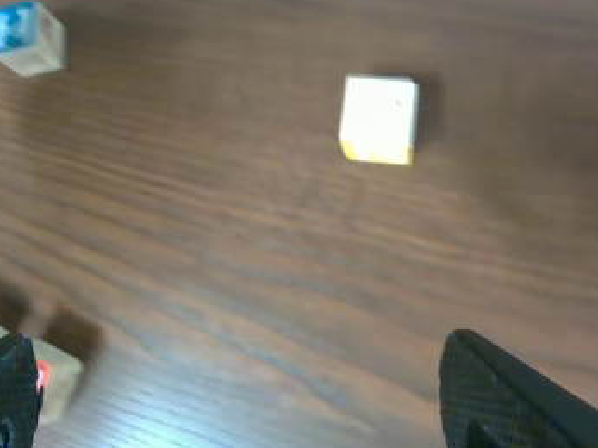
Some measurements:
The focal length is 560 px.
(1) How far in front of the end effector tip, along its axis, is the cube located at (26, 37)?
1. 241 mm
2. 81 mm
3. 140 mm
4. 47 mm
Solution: 1.
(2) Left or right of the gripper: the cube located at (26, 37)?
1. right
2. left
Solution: 2.
